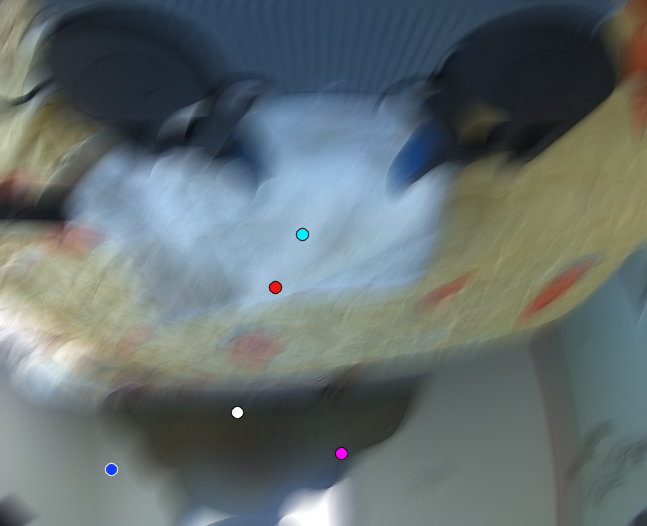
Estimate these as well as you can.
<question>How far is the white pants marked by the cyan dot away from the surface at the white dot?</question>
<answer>158.1 cm</answer>
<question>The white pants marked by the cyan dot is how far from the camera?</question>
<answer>22.4 cm</answer>
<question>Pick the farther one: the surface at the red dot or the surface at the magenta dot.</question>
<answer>The surface at the magenta dot</answer>
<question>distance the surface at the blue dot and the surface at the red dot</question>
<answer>245.7 cm</answer>
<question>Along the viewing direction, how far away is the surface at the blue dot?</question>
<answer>134.5 cm</answer>
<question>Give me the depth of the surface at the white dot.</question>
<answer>144.5 cm</answer>
